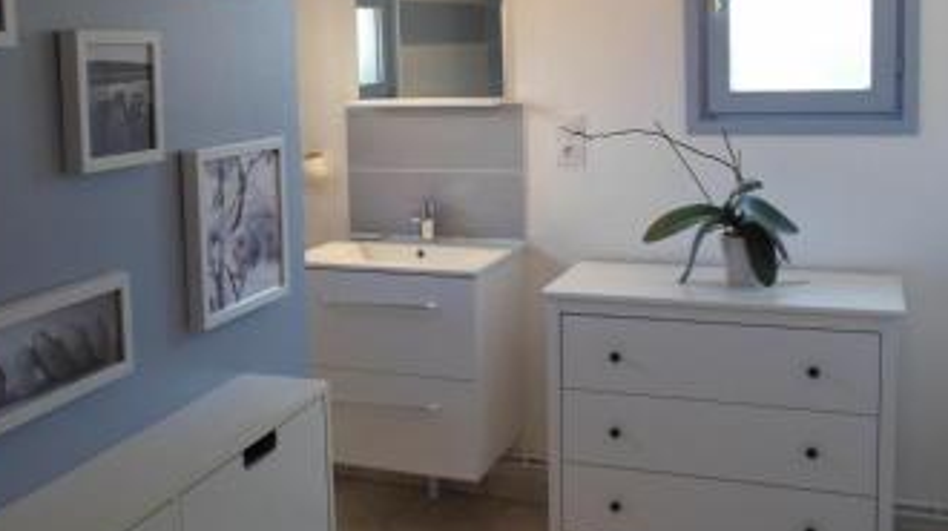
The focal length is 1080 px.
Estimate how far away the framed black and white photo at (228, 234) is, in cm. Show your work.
Endpoints: (232, 142), (239, 317)
Real span ~ 33.0 cm
Span in the image = sqrt((239 - 232)**2 + (317 - 142)**2) = 175 px
Depth = focal length * real span / span in the image = 1080 * 33.0 / 175 = 203.7 cm
